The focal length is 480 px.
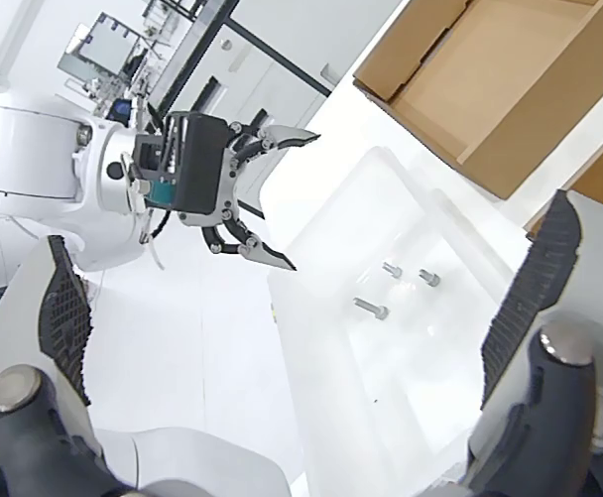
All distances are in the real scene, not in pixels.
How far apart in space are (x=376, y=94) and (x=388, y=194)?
23.1 cm

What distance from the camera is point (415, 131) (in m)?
0.508

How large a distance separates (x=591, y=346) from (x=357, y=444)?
0.397 meters

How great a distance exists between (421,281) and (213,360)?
76.93 inches

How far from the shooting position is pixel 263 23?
3.396 feet

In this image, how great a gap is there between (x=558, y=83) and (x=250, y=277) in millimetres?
2049

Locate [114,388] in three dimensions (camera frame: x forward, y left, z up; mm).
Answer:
(3221, 1252, -920)

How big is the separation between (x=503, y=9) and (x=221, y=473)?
0.635 meters

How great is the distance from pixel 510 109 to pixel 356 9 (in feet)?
2.582

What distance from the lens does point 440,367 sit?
1.383 ft

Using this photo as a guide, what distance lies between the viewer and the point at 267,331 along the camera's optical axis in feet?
6.554

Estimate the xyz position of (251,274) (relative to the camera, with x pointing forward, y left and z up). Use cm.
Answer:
(236.2, 27.1, -13.1)

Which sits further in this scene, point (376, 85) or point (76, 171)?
point (376, 85)

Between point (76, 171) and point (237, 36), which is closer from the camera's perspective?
point (76, 171)

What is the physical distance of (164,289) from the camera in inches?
131.77

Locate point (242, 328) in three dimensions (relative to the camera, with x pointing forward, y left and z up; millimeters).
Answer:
(2186, 288, -365)

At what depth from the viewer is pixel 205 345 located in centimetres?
244.0

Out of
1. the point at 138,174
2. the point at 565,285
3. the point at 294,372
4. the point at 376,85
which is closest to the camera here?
the point at 565,285

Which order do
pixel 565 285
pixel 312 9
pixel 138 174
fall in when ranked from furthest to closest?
pixel 312 9 → pixel 138 174 → pixel 565 285

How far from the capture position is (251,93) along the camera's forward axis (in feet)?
3.707

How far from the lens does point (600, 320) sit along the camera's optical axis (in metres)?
0.075

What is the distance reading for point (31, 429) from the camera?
0.071m

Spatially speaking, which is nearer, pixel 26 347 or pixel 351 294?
pixel 26 347
